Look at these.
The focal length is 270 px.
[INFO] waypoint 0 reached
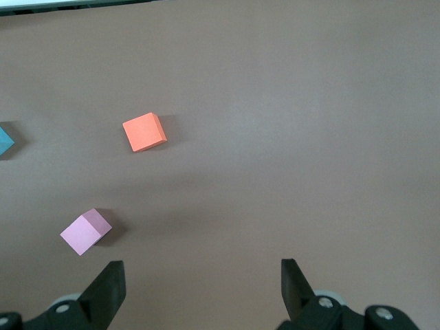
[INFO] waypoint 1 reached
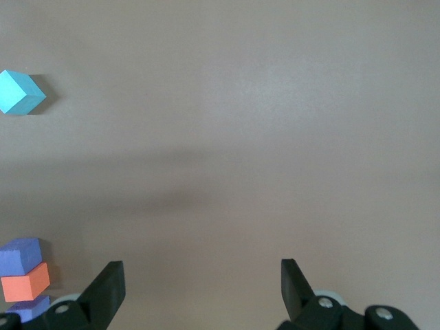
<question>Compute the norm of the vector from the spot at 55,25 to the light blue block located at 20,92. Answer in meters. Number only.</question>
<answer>0.158</answer>
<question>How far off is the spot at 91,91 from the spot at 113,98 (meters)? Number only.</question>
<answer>0.049</answer>
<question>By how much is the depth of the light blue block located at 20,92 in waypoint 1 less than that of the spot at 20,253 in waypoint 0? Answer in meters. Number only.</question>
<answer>0.088</answer>
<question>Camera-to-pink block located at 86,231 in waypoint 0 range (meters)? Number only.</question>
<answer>0.520</answer>
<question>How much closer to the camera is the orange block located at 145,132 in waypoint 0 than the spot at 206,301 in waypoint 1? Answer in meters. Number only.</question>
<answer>0.132</answer>
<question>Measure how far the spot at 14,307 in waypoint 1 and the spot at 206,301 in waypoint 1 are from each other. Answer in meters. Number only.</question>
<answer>0.421</answer>
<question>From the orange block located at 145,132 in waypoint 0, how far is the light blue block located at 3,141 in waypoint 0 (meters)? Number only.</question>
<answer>0.306</answer>
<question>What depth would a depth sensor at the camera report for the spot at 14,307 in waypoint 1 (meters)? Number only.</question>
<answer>0.575</answer>
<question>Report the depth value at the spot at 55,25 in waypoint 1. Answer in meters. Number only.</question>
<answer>0.543</answer>
